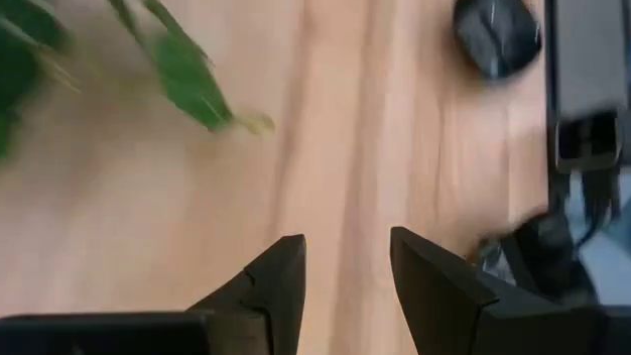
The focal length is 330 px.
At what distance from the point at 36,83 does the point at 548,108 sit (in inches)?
15.32

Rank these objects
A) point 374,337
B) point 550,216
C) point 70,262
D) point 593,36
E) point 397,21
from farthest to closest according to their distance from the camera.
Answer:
point 593,36 > point 397,21 > point 550,216 > point 374,337 > point 70,262

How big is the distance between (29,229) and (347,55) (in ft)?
0.713

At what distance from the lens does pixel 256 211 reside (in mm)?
198

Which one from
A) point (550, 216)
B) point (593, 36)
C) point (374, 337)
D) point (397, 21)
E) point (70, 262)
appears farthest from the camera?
point (593, 36)

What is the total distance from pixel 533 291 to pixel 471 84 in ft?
0.558

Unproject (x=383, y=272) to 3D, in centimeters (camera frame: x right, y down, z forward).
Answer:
(4.5, 6.4, 21.7)

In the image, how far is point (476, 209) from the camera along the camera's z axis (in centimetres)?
25.2

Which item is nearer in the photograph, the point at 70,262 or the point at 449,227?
the point at 70,262

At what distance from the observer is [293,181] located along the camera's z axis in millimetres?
209

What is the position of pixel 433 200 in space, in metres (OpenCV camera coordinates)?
(0.088, 0.017, 0.241)

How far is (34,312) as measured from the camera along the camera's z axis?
0.508 ft

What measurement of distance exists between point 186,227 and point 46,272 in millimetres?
68

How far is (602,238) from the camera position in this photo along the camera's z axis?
11.40 inches

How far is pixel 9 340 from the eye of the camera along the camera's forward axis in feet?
0.119

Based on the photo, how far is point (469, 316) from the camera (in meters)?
0.060

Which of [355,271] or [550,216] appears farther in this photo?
[550,216]

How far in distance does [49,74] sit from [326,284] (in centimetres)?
19.7

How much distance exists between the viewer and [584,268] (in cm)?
22.9

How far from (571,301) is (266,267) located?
25.4cm

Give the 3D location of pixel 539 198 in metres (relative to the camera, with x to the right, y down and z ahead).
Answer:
(0.192, 0.018, 0.276)

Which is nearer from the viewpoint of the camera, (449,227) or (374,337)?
(374,337)

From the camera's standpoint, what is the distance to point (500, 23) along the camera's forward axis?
258 mm
